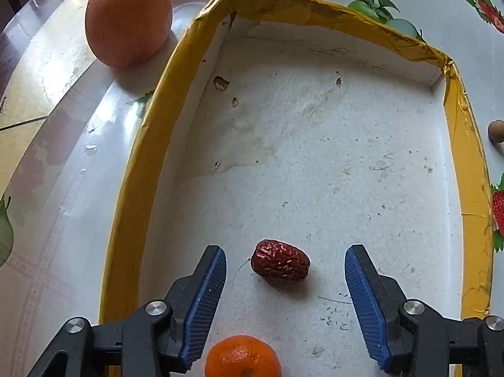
In the real world, how wide is the red date @ [280, 260] (m)? Just the number. 0.019
Say the depth of the brown longan @ [497, 131]. (Unit: m) Just the number. 0.205
The mandarin @ [243, 369] and the large apple @ [129, 19]: which of them is farther from the lens? large apple
What's the depth of the red date @ [280, 260] in this frame (m)? Just the number. 0.136
Using depth, how far is the large apple @ [129, 19] from the mandarin @ [243, 369] (m)? Just the number. 0.209
